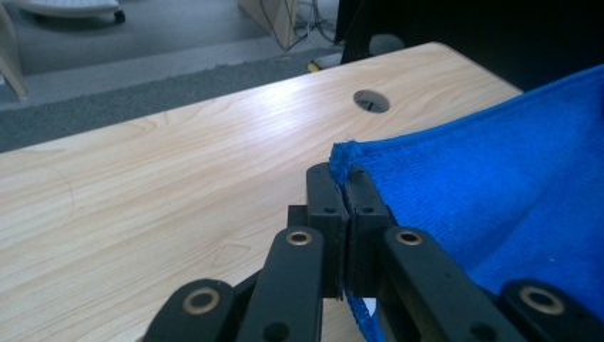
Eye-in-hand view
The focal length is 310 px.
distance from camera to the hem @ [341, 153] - 10.9 cm
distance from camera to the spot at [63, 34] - 140.5 cm
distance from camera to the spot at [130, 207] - 25.4 cm
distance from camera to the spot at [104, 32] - 147.2 cm
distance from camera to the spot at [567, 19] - 81.9 cm
